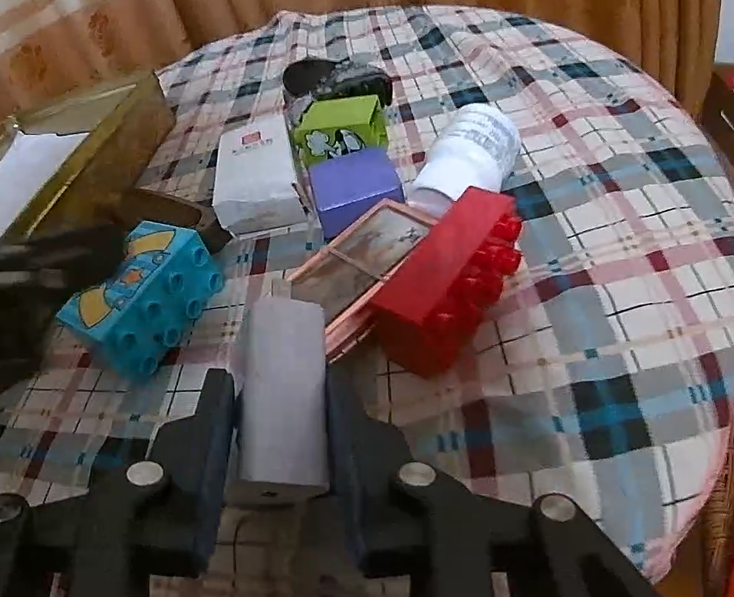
[request] Distance of the spot at x=255, y=457 from the lens? Give it in millimetres. Just the number.
[reply] 94
[request] Given the spot at x=396, y=415 and the spot at x=291, y=115, return the one closer to the camera.
[reply] spot at x=396, y=415
[request] Range to the spot at x=419, y=63? Give it in millimetres. Just the number.
[reply] 320
